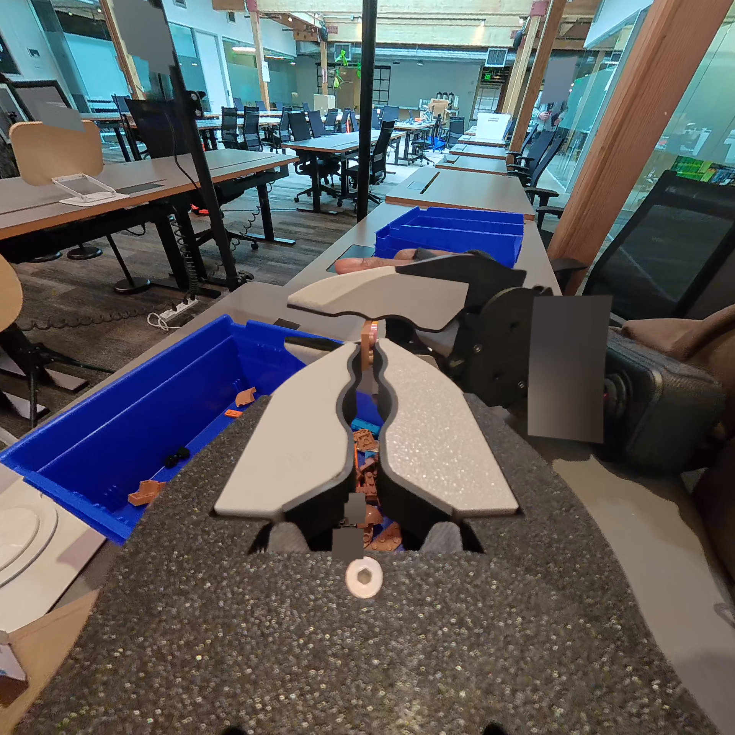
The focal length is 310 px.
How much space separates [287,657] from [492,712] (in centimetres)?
2.7

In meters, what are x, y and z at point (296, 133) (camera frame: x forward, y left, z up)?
(3.953, 0.910, 3.006)

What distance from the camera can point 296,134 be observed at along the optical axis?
3.953 metres

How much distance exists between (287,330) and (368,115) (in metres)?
1.290

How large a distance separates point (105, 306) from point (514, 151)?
5.821 meters

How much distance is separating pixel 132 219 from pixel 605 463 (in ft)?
6.716

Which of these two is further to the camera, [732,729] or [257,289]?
[257,289]

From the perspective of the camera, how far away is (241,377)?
394 millimetres

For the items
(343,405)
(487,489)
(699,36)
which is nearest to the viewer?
(487,489)

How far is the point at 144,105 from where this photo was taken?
2271 mm

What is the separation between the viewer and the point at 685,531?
32.2 centimetres

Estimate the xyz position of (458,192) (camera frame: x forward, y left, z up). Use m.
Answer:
(1.793, -0.526, 1.018)

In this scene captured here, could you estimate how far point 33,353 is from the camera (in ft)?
3.965

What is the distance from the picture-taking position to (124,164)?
2.015m

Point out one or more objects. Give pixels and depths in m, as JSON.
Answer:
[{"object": "wooden post", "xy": [620, 139], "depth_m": 1.186}, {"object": "thin brown brick plate", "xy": [366, 338], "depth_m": 0.134}, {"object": "blue bin", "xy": [119, 417], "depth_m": 0.268}, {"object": "black chair", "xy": [656, 246], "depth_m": 1.203}]

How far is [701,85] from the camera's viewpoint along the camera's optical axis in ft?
9.073

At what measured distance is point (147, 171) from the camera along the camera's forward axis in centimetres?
191.1

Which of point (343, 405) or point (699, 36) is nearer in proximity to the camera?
point (343, 405)
